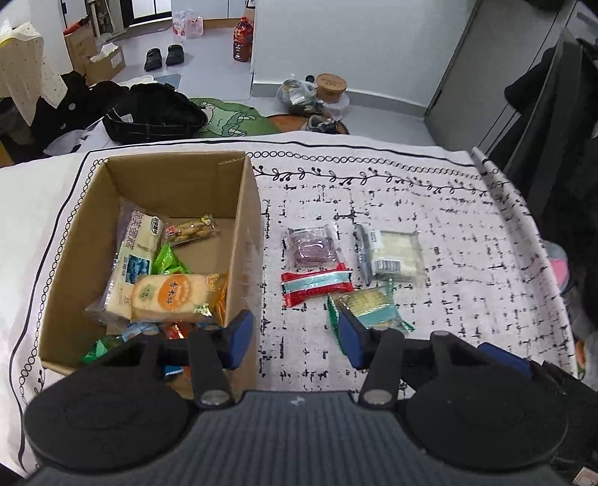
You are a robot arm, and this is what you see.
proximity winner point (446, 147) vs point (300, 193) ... Point (300, 193).
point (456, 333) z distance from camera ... 25.7 centimetres.
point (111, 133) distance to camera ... 74.2 centimetres.
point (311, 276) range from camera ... 26.2 centimetres.
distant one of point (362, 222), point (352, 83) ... Point (352, 83).
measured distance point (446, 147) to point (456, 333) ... 117.2 centimetres.
